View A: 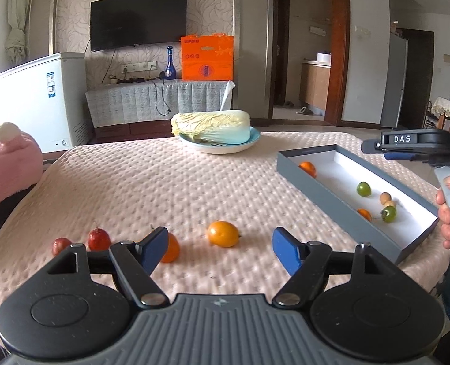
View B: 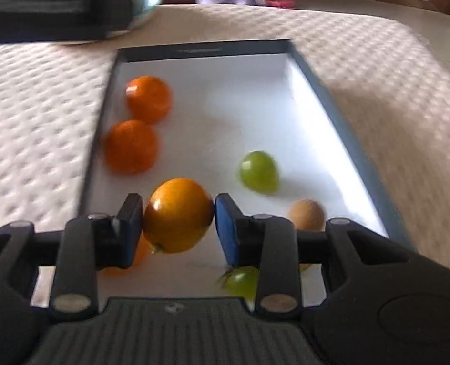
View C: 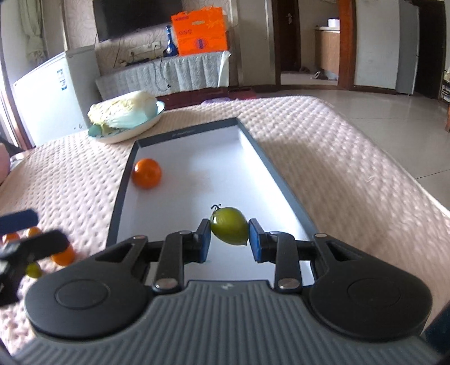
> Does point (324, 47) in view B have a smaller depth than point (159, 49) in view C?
yes
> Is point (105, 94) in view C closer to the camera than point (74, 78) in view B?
no
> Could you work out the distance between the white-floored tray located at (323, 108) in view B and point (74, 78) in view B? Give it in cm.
25.7 cm
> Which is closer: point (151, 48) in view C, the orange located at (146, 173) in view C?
the orange located at (146, 173) in view C
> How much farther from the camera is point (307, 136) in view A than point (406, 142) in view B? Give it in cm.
37.9 cm
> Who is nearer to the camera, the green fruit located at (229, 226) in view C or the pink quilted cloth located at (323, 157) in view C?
the green fruit
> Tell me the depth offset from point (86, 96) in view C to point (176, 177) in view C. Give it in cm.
-121.2 cm
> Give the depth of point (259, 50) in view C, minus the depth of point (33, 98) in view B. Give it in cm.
151.2 cm
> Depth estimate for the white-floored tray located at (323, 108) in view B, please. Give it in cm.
27.2 cm
